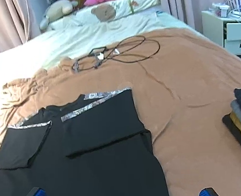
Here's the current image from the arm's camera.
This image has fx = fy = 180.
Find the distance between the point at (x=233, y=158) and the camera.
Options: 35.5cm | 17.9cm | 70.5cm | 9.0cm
35.5cm
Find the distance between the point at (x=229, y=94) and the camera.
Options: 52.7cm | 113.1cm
52.7cm
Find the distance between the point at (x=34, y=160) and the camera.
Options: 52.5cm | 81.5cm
52.5cm
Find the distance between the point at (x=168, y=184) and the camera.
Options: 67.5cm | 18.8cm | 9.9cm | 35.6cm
35.6cm
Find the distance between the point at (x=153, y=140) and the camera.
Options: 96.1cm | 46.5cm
46.5cm
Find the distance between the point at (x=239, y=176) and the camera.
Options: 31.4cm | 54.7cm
31.4cm
